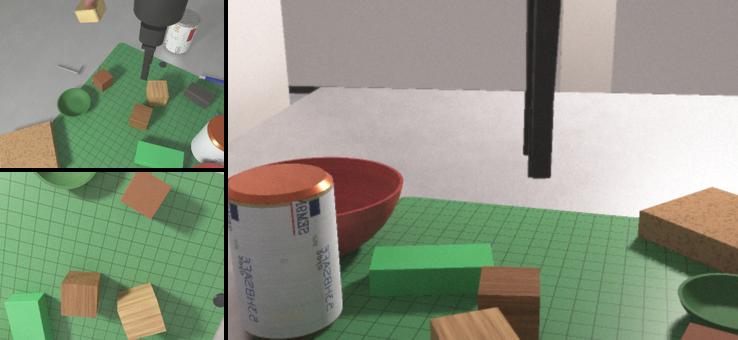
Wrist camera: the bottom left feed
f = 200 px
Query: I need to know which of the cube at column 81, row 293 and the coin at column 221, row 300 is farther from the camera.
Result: coin
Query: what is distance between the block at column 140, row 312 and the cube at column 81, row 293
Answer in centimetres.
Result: 7.2
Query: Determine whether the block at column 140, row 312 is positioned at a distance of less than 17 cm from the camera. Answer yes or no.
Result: no
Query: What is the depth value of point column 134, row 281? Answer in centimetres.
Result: 26.7
